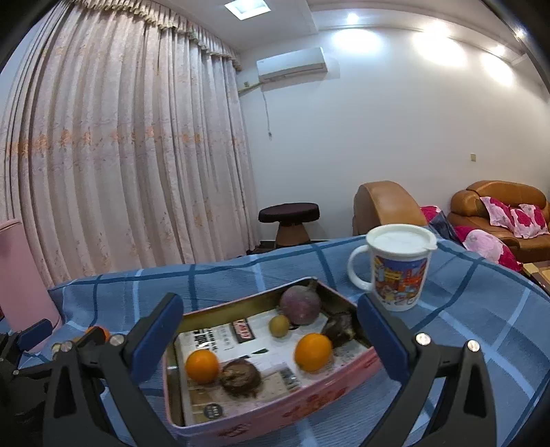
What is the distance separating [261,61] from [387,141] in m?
1.773

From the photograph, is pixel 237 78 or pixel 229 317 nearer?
pixel 229 317

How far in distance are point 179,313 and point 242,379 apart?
0.107 meters

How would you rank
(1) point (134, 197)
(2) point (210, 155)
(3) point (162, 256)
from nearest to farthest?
(1) point (134, 197) < (3) point (162, 256) < (2) point (210, 155)

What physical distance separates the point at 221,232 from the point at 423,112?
265.8cm

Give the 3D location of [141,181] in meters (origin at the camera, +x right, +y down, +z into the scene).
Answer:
(-0.832, -0.352, 1.173)

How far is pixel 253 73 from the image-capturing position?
6.909 feet

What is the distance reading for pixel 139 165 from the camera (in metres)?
1.138

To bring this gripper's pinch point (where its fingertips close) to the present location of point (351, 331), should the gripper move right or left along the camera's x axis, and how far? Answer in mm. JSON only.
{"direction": "right", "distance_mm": 84}

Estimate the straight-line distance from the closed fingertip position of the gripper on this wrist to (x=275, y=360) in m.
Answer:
0.120

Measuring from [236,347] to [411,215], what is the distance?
3.688 ft

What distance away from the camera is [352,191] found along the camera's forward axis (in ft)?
7.368

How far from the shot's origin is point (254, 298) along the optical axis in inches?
10.14

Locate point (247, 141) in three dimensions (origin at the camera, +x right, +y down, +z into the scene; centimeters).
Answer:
(-26.0, -119.0, 247.0)

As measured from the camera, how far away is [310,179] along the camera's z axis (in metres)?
2.383

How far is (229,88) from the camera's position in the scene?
79.06 inches

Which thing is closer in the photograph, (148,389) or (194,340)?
(148,389)

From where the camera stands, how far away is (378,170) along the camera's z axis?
2052mm

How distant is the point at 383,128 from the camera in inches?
73.46

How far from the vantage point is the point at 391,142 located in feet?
6.195

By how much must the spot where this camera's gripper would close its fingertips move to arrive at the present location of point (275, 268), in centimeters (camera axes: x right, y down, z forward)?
(0.9, 1.4, 19.0)

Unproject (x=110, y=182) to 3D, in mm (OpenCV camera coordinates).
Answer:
(-913, -309, 940)

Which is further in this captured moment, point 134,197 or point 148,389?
point 134,197

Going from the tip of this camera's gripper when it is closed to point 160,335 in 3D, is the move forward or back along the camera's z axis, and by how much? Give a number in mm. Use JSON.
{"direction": "back", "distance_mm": 51}

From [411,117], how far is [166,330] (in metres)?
2.685

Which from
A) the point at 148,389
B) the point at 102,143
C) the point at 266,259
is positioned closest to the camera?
the point at 148,389

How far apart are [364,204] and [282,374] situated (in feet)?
4.684
